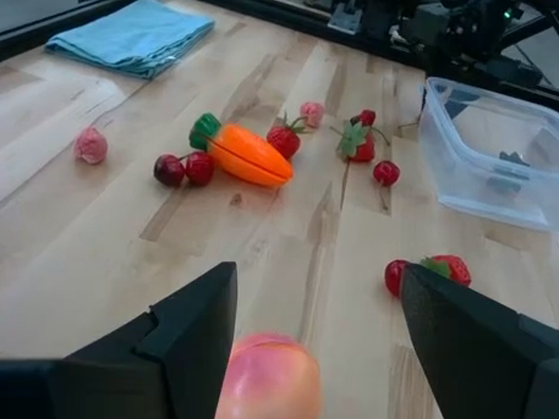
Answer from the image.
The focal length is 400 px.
Prompt: If I drew a straight line from the pink-orange ball located at (266, 378) to the point at (125, 159), how long would it be?
Response: 23.9cm

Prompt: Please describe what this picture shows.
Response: The picture shows a dark robotic gripper above a light wooden surface on which assorted fruit-like items, a toy carrot, a folded blue cloth and a clear plastic container are placed.

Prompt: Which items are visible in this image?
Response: A toy carrot, cherries, strawberries, small pink fruits, a peach-like fruit, a blue cloth, a clear plastic container and a gripper are visible.

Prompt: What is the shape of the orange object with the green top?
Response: Tapered, like a carrot.

Prompt: distance camera the pink-orange ball located at (266, 378)
Response: 18.6cm

